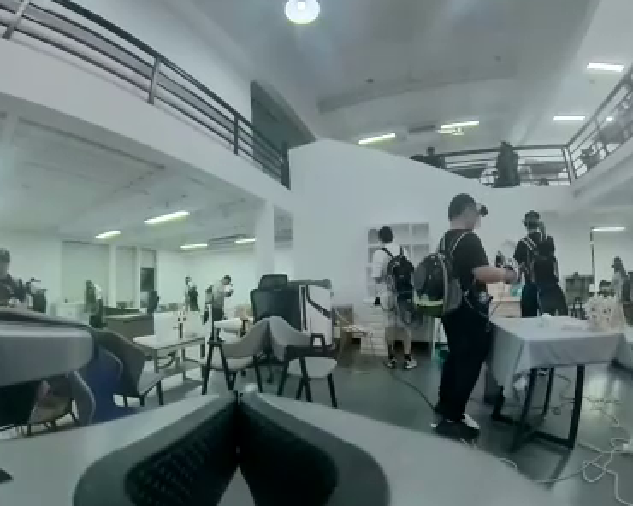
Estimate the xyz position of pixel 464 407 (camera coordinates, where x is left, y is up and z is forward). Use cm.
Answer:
(-116.7, -111.1, 174.5)

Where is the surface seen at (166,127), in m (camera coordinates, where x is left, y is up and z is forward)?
(1.483, 1.358, 2.245)

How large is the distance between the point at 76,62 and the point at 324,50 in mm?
4930

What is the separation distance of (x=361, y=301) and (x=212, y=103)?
389.3cm

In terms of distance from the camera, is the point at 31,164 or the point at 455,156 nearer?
the point at 31,164

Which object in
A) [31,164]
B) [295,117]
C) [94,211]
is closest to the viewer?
[31,164]

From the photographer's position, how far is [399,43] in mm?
4980

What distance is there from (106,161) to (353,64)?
18.518 feet

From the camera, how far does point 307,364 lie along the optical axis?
1.939 m

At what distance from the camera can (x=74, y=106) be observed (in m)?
1.322

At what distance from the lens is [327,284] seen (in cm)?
360.0

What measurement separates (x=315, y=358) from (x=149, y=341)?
1666 mm

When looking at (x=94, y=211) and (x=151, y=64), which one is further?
(x=94, y=211)

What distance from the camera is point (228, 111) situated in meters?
3.679

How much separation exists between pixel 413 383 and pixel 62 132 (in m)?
4.620

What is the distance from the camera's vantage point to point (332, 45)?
15.808ft

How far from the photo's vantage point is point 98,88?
149.6 cm

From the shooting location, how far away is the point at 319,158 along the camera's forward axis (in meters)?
4.871

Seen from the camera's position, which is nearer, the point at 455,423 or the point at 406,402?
the point at 455,423

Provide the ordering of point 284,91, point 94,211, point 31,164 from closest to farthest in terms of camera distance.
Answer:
point 31,164 < point 94,211 < point 284,91

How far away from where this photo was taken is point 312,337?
2210 millimetres

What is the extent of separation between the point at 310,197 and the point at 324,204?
310 mm

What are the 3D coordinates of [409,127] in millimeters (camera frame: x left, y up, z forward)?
(-3147, 4001, 8178)
